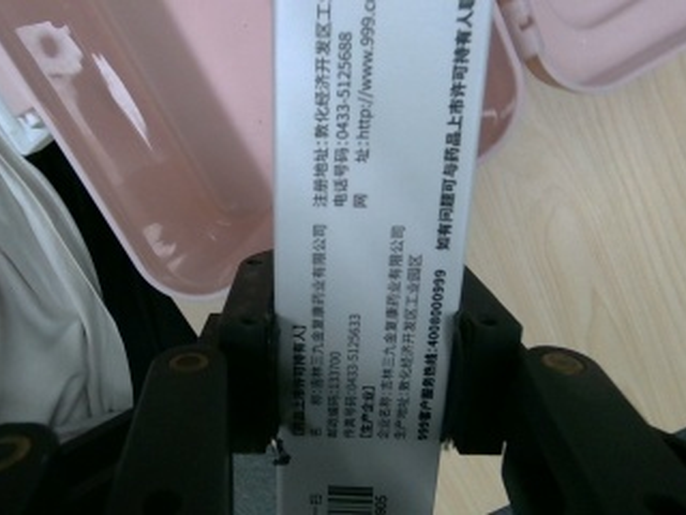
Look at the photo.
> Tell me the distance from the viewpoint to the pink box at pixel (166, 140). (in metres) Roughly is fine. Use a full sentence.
The pink box at pixel (166, 140) lies at roughly 0.28 metres from the camera.
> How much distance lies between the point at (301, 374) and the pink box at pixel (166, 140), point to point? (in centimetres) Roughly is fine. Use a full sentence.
In the real scene, the point at (301, 374) and the pink box at pixel (166, 140) are separated by 24 centimetres, point to point.
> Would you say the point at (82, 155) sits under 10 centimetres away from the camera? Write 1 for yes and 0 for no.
0
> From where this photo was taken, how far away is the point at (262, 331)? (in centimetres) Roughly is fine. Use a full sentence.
The distance from the camera to the point at (262, 331) is 7 centimetres.
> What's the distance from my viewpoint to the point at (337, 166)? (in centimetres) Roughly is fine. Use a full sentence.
The camera is separated from the point at (337, 166) by 7 centimetres.
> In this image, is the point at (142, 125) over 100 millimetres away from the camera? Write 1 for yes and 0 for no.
1
